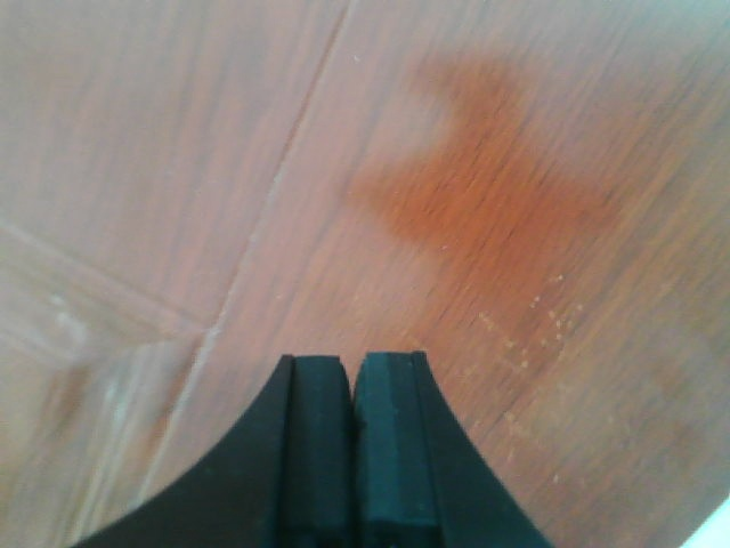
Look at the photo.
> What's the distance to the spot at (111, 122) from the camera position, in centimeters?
21.3 centimeters.
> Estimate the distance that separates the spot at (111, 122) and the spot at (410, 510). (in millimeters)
It comes to 191 millimeters.
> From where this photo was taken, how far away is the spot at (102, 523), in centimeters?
Its depth is about 26.7 centimeters.
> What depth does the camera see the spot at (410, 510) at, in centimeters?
Approximately 6.9 centimeters.
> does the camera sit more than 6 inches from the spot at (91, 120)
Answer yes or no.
Yes
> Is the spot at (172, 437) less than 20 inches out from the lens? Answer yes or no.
Yes
